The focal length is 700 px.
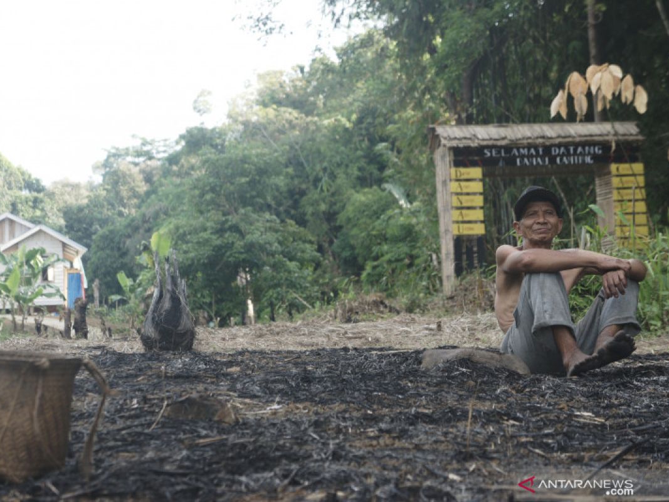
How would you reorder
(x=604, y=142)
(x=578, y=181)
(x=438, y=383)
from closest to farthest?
(x=438, y=383), (x=604, y=142), (x=578, y=181)

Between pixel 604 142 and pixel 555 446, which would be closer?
pixel 555 446

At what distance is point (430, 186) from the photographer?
15.5 meters

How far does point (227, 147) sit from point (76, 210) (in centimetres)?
1906

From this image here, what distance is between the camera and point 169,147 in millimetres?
35190

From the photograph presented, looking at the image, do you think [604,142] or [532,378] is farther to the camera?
[604,142]

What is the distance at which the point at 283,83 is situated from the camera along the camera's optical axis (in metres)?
31.9

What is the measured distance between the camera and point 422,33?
14.5m

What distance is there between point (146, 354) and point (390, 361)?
6.65 ft

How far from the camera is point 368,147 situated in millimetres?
26107

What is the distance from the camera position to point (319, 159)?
26.5 m

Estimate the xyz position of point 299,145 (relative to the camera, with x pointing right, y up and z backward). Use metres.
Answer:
(-1.36, 4.09, -27.10)

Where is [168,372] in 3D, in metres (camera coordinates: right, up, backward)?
(-0.97, -0.71, -4.08)

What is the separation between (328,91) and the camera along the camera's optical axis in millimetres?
30110

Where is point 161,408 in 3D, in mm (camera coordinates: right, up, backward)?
(-731, -663, -2945)

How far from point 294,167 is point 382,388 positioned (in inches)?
931

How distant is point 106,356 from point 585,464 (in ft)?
12.9

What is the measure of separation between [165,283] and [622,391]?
3.97m

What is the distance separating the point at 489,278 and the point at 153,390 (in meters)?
6.70

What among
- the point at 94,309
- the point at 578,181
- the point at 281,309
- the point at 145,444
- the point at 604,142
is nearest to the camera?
the point at 145,444

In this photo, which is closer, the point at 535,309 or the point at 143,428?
the point at 143,428

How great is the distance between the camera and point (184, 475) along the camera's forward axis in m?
2.08

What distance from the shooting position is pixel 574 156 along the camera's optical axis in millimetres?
10453
